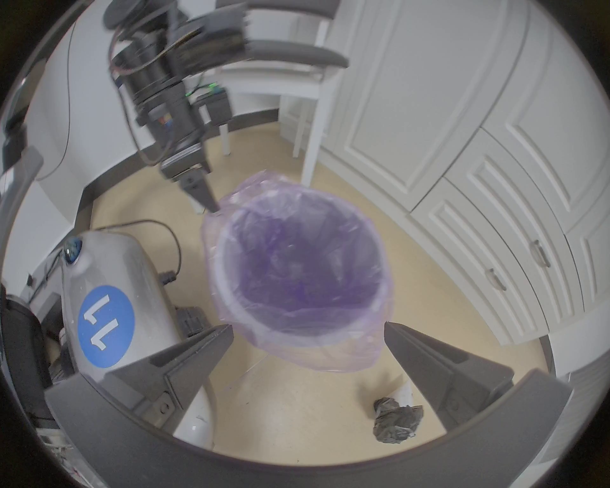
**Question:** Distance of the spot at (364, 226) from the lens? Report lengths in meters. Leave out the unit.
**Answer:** 0.246

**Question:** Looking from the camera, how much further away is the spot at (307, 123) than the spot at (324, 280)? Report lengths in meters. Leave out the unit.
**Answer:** 0.341

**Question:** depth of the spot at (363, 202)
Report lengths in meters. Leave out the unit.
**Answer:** 0.641

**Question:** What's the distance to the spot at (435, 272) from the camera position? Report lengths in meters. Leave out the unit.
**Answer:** 0.518

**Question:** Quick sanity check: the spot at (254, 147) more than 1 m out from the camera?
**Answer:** no

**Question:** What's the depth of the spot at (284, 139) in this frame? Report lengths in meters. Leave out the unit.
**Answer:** 0.820

